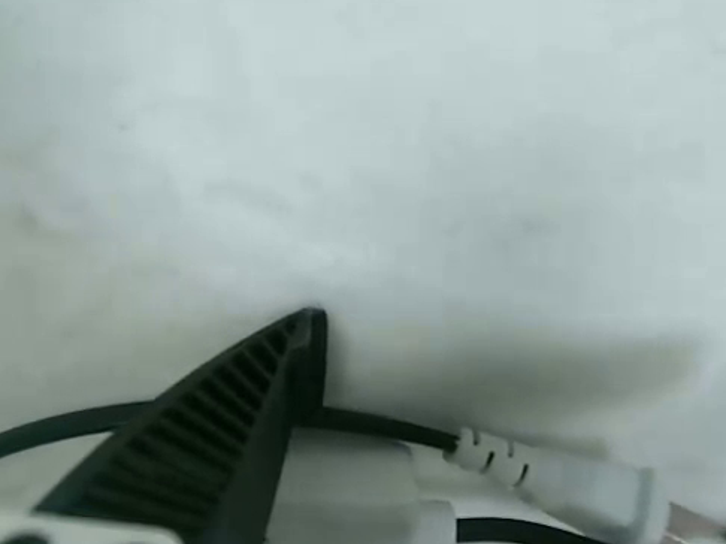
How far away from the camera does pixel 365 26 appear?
98mm

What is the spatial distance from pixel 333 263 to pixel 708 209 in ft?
0.217

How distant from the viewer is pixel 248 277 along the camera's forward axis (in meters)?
0.122

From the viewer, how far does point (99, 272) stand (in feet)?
0.396

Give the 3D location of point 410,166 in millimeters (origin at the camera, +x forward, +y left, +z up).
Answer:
(110, -8, 17)

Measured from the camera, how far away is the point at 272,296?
0.407ft

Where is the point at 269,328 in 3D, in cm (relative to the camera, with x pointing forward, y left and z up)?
(12.0, 1.7, -1.0)

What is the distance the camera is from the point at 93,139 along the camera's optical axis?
10.8cm

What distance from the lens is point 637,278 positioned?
0.124 meters

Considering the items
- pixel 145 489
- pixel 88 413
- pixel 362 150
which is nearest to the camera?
pixel 145 489

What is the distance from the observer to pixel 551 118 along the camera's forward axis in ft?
0.348

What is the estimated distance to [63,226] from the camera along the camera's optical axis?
11.6 cm

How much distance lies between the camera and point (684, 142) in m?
0.110

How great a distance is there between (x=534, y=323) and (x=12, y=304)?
0.097m

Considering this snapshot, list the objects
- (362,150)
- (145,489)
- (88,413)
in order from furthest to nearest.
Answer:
(88,413) > (362,150) > (145,489)

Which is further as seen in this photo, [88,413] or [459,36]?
[88,413]

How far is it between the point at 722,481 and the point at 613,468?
2.9 centimetres

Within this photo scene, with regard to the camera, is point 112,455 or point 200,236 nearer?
point 112,455

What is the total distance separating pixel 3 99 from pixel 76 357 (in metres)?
0.050

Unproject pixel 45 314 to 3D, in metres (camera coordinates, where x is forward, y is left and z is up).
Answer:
(0.125, 0.059, -0.008)

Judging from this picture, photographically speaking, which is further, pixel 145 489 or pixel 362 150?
pixel 362 150

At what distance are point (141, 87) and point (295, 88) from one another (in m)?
0.024

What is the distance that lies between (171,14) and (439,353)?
0.077m
